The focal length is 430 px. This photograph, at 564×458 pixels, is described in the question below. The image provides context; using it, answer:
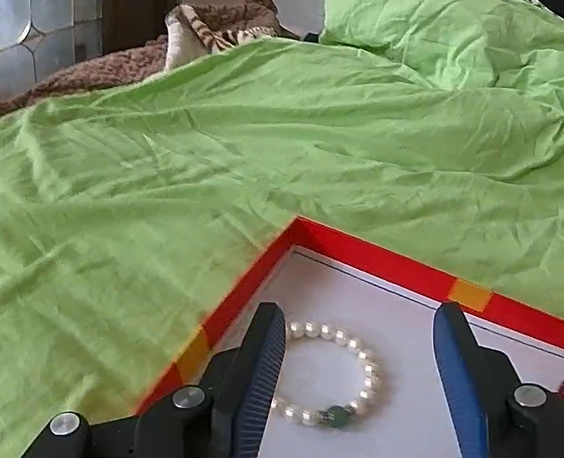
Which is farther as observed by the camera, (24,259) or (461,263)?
(461,263)

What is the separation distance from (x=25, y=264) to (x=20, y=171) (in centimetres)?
10.3

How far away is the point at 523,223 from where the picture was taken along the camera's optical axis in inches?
14.64

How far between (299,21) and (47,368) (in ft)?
3.07

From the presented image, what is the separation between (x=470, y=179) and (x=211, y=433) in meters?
0.40

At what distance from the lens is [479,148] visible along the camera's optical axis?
1.390 ft

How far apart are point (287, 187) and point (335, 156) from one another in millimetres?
69

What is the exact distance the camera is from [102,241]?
275mm

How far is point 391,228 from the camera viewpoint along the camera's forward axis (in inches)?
13.37

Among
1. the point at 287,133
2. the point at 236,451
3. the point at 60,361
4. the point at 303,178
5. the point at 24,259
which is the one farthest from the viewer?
the point at 287,133

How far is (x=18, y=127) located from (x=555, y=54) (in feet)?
2.09

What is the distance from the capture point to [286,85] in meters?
0.47

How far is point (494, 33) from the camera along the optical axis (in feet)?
1.54

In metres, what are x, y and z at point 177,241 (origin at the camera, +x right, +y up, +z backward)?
(-0.071, -0.009, -0.286)

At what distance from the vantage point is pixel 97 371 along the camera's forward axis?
20.5 cm

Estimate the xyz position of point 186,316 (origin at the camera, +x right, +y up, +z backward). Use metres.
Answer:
(-0.057, -0.052, -0.248)

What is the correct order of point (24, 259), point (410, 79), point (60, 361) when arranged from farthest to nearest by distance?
1. point (410, 79)
2. point (24, 259)
3. point (60, 361)

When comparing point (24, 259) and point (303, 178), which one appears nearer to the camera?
point (24, 259)

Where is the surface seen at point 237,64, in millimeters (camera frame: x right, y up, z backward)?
(-57, 190, -481)

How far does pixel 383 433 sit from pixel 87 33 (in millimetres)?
960

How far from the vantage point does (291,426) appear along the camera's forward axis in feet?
0.66

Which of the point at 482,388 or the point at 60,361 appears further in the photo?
the point at 60,361

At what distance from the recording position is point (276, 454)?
0.614 feet
